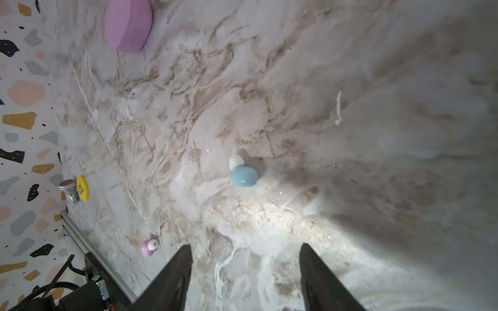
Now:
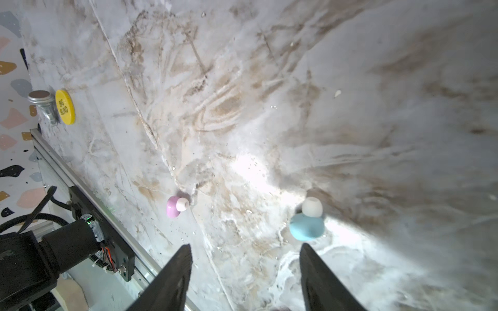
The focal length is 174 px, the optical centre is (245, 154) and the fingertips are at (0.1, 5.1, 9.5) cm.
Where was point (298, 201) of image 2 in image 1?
[210, 221]
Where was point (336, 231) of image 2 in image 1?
[232, 237]
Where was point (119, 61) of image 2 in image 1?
[111, 151]
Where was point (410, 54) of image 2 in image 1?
[226, 126]
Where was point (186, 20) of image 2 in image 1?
[139, 124]
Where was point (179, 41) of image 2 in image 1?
[138, 135]
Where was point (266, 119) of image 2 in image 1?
[183, 172]
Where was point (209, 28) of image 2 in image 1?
[150, 126]
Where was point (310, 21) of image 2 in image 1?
[187, 117]
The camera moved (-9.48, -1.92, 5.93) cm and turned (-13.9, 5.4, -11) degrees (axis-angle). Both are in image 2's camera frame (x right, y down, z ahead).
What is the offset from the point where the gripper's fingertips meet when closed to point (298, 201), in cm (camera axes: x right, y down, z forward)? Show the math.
In image 1: (210, 221)
Lens distortion: small
Without the rotation = (210, 221) rotated by (13.9, -5.4, 11) degrees = (187, 168)
Disparity in x = 187 - 298 = -111 px
Pixels from centre = 187 - 245 = -58 px
Depth = (focal length * move right - pixels from centre * move ahead) / disparity = (174 * (-9.48) - (-58) * 5.93) / (-111) = (-1649.52 - (-343.94)) / (-111) = -1305.58 / (-111) = 11.8 cm
Right of the camera ~ 3.6 cm
Down from the camera ~ 2.9 cm
From the fingertips = (right, down, depth) - fingertips = (3.6, 2.9, 11.8) - (0.1, 5.1, 9.5) = (3.5, -2.2, 2.3) cm
Between the fingers? no
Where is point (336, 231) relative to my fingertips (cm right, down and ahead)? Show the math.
In image 1: (232, 237)
Lens distortion: small
Without the rotation = (232, 237) rotated by (13.9, -5.4, 11) degrees = (206, 186)
Disparity in x = 206 - 336 = -130 px
Pixels from centre = 206 - 245 = -39 px
Depth = (focal length * move right - pixels from centre * move ahead) / disparity = (174 * (-9.48) - (-39) * 5.93) / (-130) = (-1649.52 - (-231.27)) / (-130) = -1418.25 / (-130) = 10.9 cm
Right of the camera ~ 5.7 cm
Down from the camera ~ 4.5 cm
From the fingertips = (right, down, depth) - fingertips = (5.7, 4.5, 10.9) - (0.1, 5.1, 9.5) = (5.6, -0.6, 1.4) cm
Between the fingers? no
